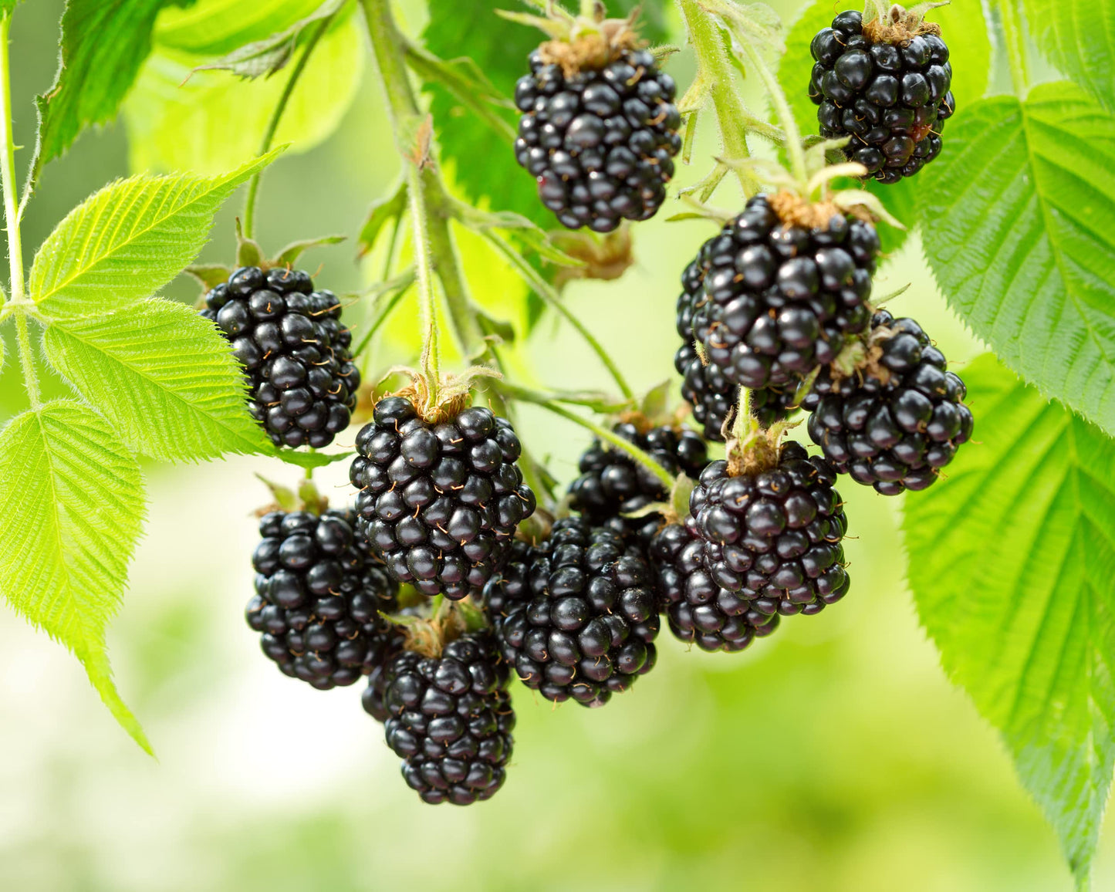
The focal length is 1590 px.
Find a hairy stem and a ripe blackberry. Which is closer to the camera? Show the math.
Hairy stem: pixel (275, 122), depth ≈ 22.4 cm
Ripe blackberry: pixel (438, 495), depth ≈ 18.0 cm
Depths: 18.0 < 22.4
Answer: ripe blackberry
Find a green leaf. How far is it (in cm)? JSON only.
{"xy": [128, 238], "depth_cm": 18.2}
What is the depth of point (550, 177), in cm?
16.7
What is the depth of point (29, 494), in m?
0.180
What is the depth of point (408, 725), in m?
0.207
